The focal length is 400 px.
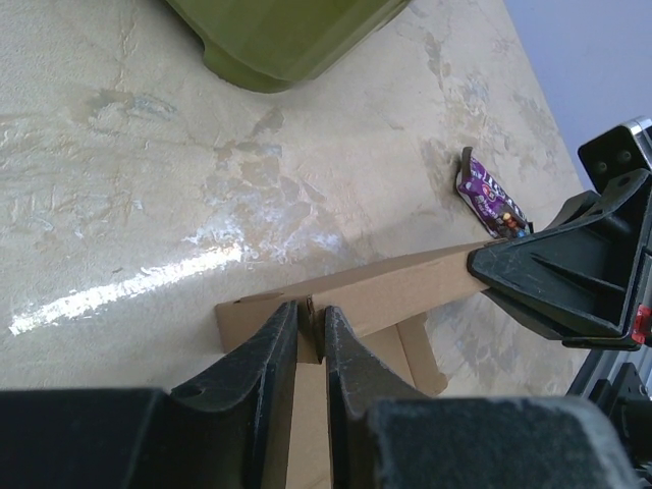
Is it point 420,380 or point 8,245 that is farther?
point 420,380

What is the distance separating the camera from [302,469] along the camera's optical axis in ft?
0.70

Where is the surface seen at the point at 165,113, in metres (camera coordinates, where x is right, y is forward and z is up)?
(-0.092, 0.217, 0.074)

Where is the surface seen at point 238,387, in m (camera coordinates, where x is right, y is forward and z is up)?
(-0.018, 0.075, -0.026)

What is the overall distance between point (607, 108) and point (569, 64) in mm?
91

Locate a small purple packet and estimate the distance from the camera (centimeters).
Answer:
(489,195), 37.5 centimeters

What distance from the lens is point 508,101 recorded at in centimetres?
52.4

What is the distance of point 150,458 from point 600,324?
22.1cm

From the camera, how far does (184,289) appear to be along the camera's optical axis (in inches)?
7.81

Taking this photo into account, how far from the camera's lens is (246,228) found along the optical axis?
0.23 meters

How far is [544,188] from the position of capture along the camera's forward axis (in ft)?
1.70

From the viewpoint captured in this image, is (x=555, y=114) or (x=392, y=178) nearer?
(x=392, y=178)

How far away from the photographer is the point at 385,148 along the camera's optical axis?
330mm

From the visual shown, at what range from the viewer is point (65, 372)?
0.16 meters

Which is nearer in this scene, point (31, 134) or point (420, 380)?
point (31, 134)

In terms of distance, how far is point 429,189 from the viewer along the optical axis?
353 mm

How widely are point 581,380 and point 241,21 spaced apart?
1.604 feet

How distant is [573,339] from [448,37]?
38.0 centimetres
